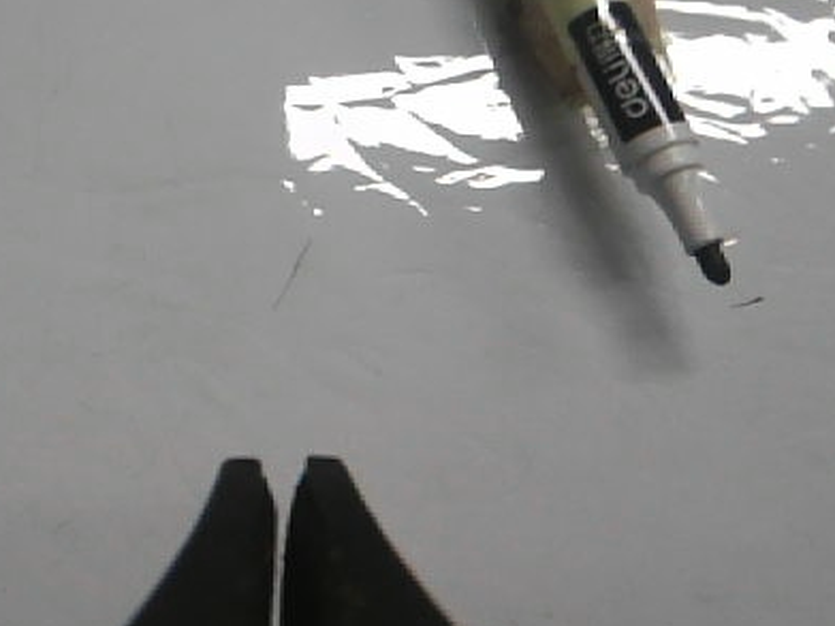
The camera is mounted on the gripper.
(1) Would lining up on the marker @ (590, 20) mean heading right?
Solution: Yes
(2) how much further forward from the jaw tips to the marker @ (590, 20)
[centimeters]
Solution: About 11.3 centimeters
